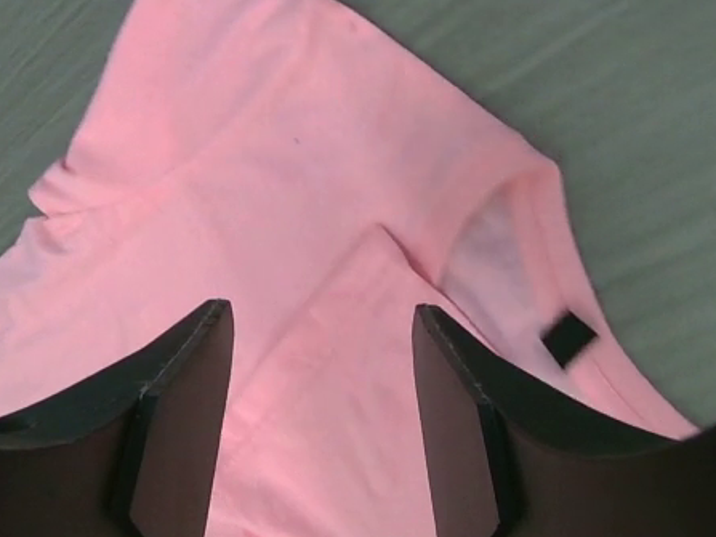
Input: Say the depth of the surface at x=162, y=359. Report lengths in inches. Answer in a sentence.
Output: In camera coordinates, the surface at x=162, y=359 has a depth of 4.0 inches.
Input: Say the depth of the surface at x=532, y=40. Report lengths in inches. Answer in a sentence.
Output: In camera coordinates, the surface at x=532, y=40 has a depth of 9.8 inches.
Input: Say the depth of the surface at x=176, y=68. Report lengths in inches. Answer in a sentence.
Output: In camera coordinates, the surface at x=176, y=68 has a depth of 12.6 inches.
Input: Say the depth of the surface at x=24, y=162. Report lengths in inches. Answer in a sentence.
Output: In camera coordinates, the surface at x=24, y=162 has a depth of 14.8 inches.
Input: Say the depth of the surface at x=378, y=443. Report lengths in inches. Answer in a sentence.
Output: In camera coordinates, the surface at x=378, y=443 has a depth of 11.7 inches.
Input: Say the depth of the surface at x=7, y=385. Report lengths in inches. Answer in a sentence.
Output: In camera coordinates, the surface at x=7, y=385 has a depth of 15.9 inches.
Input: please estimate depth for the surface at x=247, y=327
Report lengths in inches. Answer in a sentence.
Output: The surface at x=247, y=327 appears at a camera distance of 12.6 inches.
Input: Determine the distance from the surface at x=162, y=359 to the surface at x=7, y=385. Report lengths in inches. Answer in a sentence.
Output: Measured point to point, the surface at x=162, y=359 and the surface at x=7, y=385 are 14.4 inches apart.
